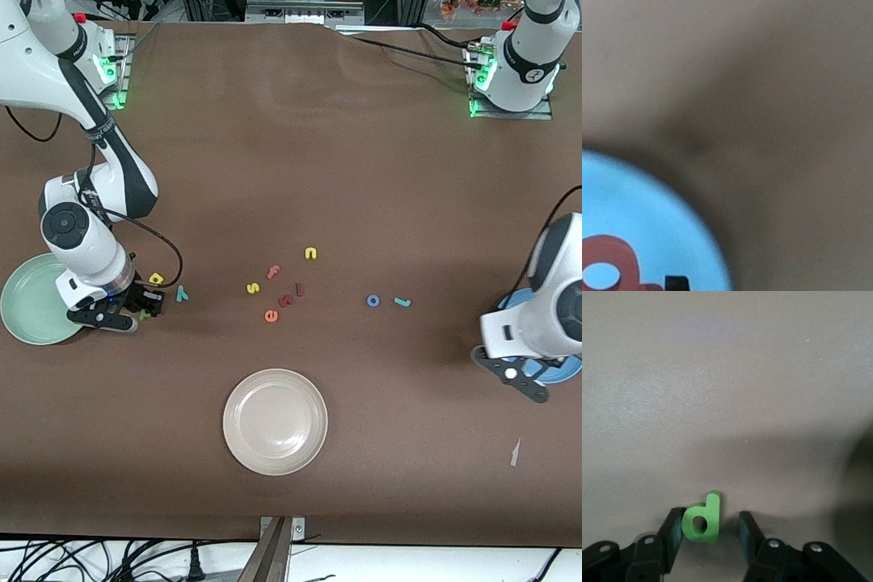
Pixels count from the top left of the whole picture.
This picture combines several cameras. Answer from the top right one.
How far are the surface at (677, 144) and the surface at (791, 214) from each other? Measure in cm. 7.7 centimeters.
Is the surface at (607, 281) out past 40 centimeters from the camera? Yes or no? No.
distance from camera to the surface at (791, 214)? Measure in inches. 11.7 inches.
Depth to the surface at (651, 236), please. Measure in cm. 28.6 centimeters.
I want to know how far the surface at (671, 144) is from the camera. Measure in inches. 10.8 inches.
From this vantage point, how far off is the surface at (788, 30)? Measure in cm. 26.1 centimeters.
